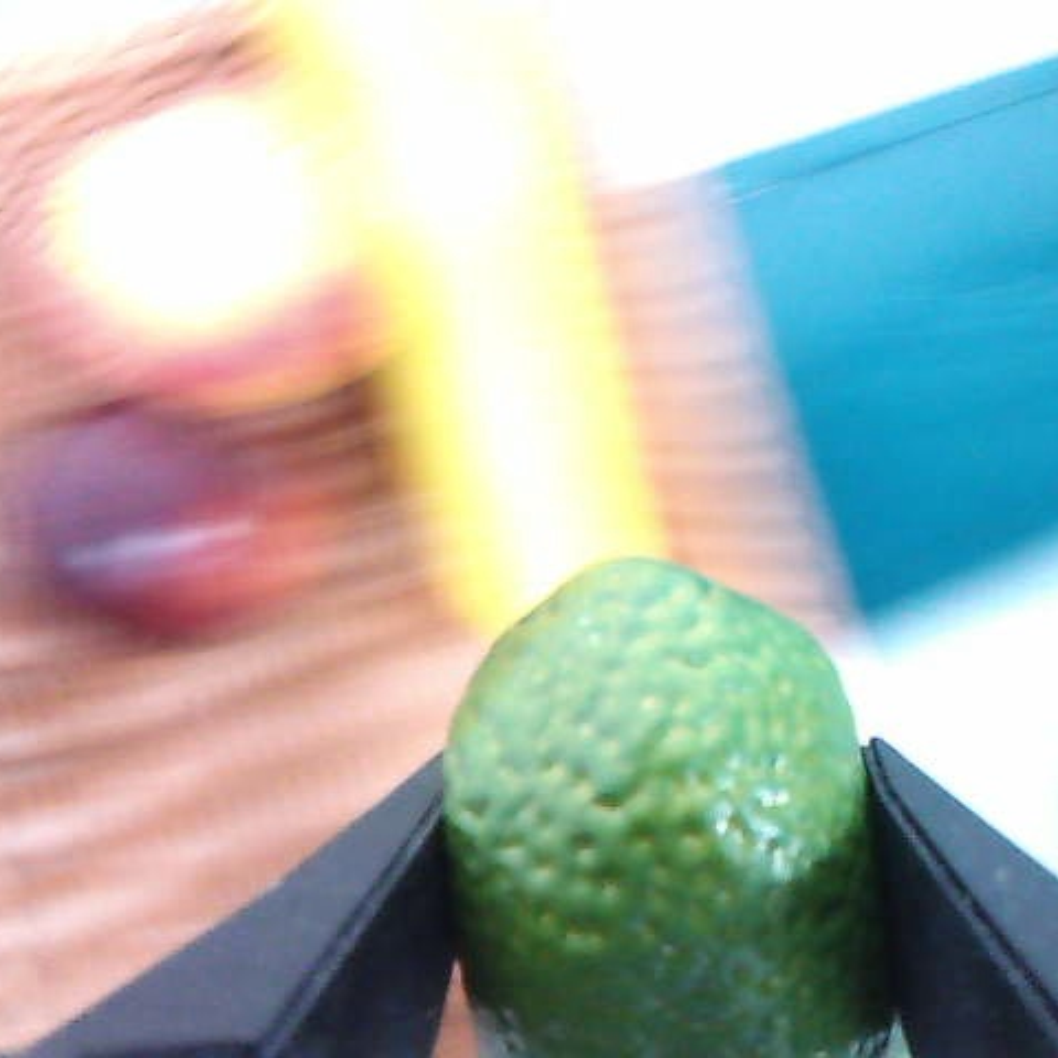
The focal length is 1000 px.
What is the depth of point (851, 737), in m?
0.110
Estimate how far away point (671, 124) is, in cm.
33.9
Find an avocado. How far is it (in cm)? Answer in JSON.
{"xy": [655, 805], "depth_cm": 9.0}
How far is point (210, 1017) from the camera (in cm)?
7.0
